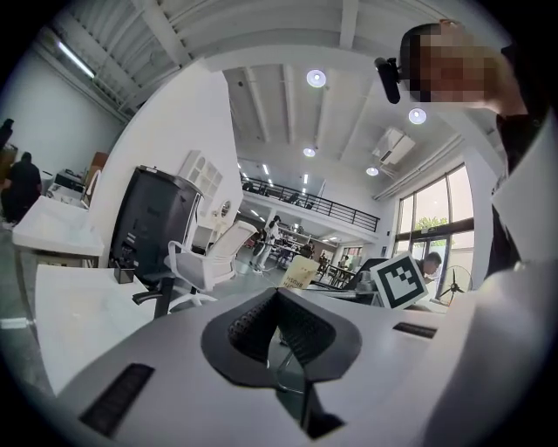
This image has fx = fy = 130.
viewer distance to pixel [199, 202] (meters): 1.24
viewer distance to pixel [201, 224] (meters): 2.83
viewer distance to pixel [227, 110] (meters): 2.41
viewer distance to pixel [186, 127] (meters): 1.67
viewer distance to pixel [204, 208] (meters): 2.75
